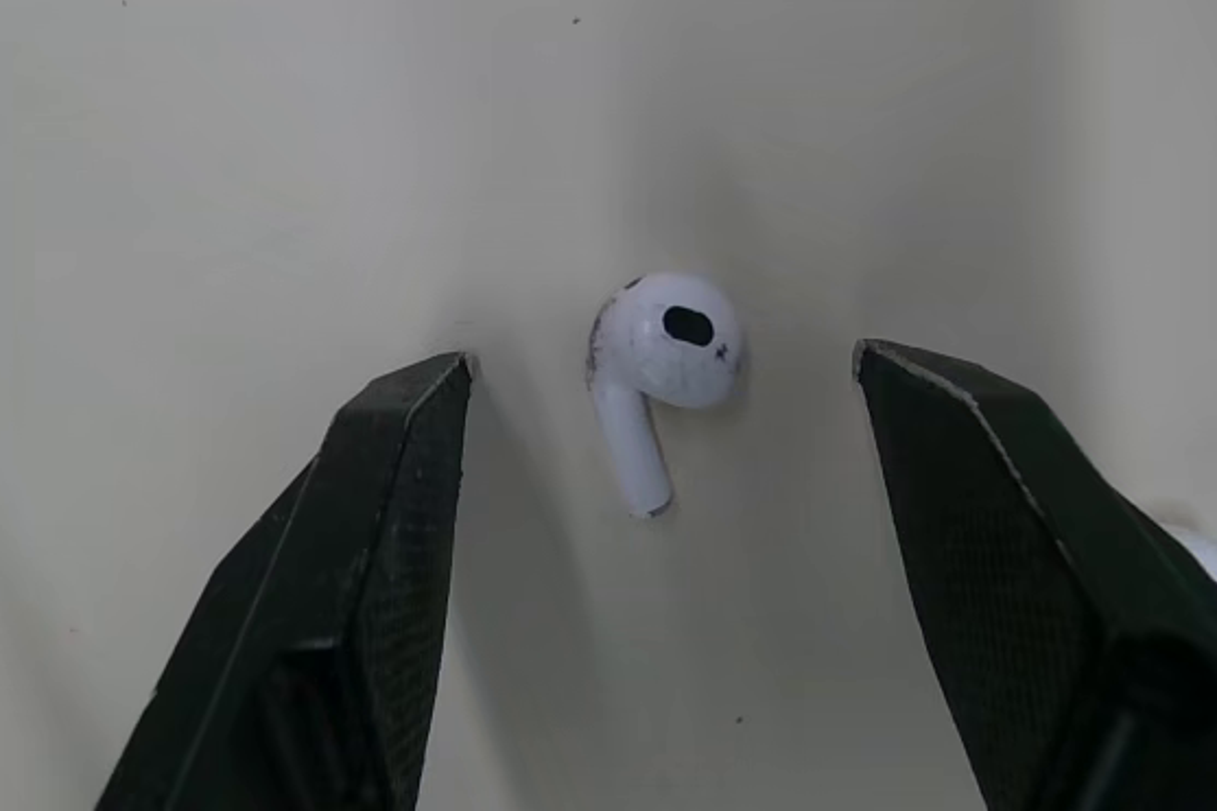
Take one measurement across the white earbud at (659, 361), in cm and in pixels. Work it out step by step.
True span ≈ 2.3 cm
Edge pixels: (609, 452), (705, 280)
Span in the image = √((705 - 609)² + (452 - 280)²) = 197 px
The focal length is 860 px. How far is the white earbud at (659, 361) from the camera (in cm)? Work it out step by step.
Depth = focal length · true span / span in the image = 860 · 2.3 / 197 = 10.0 cm
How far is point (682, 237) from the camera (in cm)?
9.8
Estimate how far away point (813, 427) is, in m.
0.102
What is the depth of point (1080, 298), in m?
0.102
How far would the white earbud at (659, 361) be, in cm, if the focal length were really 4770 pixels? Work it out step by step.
Depth = focal length · true span / span in the image = 4770 · 2.3 / 197 = 55.7 cm
